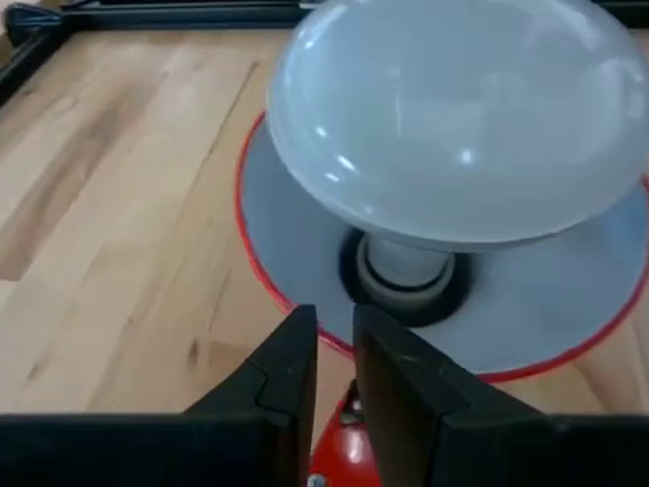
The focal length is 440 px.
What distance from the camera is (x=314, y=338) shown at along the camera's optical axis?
3.31 inches

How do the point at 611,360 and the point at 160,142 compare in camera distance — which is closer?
the point at 611,360

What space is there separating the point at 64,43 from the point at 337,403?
0.51 metres

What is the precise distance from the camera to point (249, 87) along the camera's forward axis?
405 millimetres

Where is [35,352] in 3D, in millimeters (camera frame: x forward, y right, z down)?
(252, -175, 66)

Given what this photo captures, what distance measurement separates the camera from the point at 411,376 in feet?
0.23

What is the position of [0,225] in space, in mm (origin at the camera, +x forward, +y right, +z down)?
(319, -250, -14)

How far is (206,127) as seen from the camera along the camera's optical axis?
1.224ft

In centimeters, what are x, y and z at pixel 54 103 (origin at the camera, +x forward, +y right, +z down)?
(41.5, -26.7, -13.9)

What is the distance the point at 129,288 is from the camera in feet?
0.91

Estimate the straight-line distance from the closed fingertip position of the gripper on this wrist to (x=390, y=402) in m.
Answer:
0.04

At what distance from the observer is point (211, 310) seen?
264 mm

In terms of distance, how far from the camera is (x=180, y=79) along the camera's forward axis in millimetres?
422

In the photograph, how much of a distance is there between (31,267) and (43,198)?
6.9 cm

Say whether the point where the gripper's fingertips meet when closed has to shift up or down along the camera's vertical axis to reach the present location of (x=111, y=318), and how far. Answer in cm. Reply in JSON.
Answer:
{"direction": "down", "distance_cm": 2.7}

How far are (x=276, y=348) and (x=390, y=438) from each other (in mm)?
26

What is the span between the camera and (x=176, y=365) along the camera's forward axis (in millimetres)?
243

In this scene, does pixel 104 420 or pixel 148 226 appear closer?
pixel 104 420

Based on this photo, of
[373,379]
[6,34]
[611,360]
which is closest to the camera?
[373,379]

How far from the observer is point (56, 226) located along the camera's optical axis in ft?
1.03

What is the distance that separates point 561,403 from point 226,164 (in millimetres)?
270

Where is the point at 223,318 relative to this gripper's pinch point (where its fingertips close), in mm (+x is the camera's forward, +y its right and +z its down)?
(151, -64, 25)

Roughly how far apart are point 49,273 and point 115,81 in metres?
0.23

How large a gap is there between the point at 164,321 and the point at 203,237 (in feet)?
0.21

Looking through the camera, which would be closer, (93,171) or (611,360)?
(611,360)

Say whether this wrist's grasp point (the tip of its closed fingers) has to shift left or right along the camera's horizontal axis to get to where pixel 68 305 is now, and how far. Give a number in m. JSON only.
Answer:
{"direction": "left", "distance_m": 0.169}

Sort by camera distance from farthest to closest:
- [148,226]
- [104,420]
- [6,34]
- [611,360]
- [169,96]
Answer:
[6,34]
[169,96]
[148,226]
[611,360]
[104,420]
